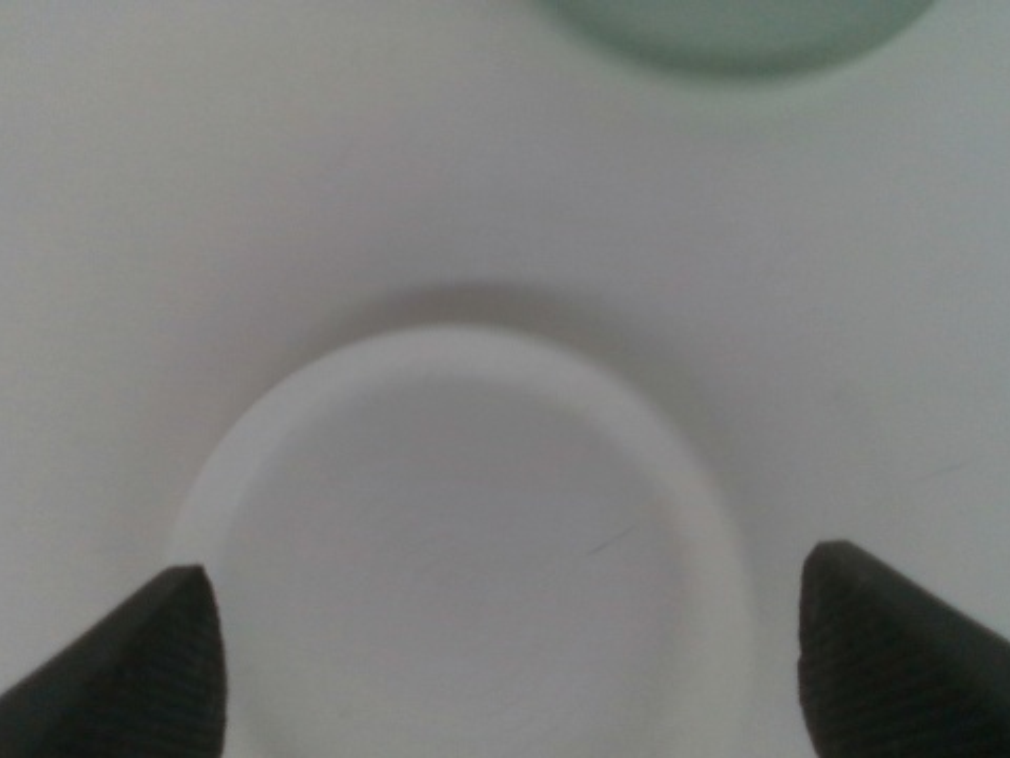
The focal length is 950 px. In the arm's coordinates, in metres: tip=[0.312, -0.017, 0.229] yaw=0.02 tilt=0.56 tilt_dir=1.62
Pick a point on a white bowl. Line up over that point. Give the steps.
White bowl: at (470, 550)
Where the gripper would land: (525, 576)
Gap right in the image ≈ -0.018 m
Gap up in the image ≈ 0.009 m
Image right, in the arm's axes = (cos(yaw), sin(yaw)) = (cos(0.02), sin(0.02)) = (1.000, 0.020)
Image up, in the arm's axes = (-sin(yaw), cos(yaw)) = (-0.020, 1.000)
Move = gap right · image right + gap up · image up = -0.018 · (1.000, 0.020) + 0.009 · (-0.020, 1.000) = (-0.018, 0.009) m
Goal = tip + move = (0.312, -0.017) + (-0.018, 0.009) = (0.294, -0.008) m
Distance to move = √((-0.018)² + 0.009²) = 0.02012 m
Already lined up (within 0.02 m)? 0.02012 ≥ 0.02, so no
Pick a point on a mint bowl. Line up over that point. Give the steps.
Mint bowl: at (729, 32)
Where the gripper would land: (525, 576)
Gap right in the image ≈ 0.082 m
Gap up in the image ≈ 0.189 m
Image right, in the arm's axes = (cos(yaw), sin(yaw)) = (cos(0.02), sin(0.02)) = (1.000, 0.020)
Image up, in the arm's axes = (-sin(yaw), cos(yaw)) = (-0.020, 1.000)
Move = gap right · image right + gap up · image up = 0.082 · (1.000, 0.020) + 0.189 · (-0.020, 1.000) = (0.078, 0.191) m
Goal = tip + move = (0.312, -0.017) + (0.078, 0.191) = (0.390, 0.174) m
Distance to move = √(0.078² + 0.191²) = 0.206 m
Already lined up (within 0.02 m)? 0.206 ≥ 0.02, so no
